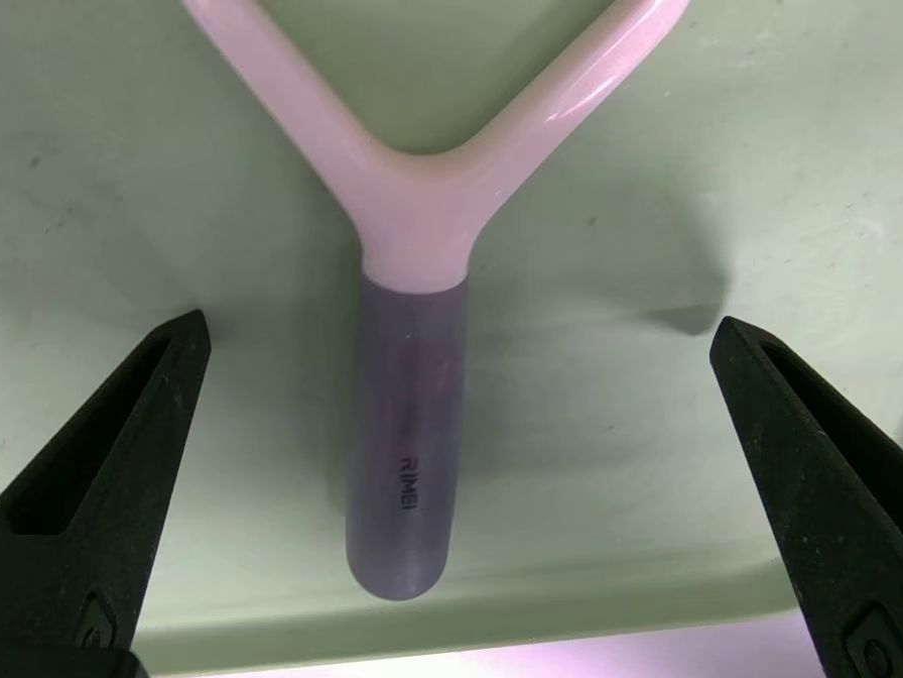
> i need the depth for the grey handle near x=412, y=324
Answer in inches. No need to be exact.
Its depth is about 4 inches.
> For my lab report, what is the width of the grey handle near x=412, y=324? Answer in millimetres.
Around 20 millimetres, I'd say.
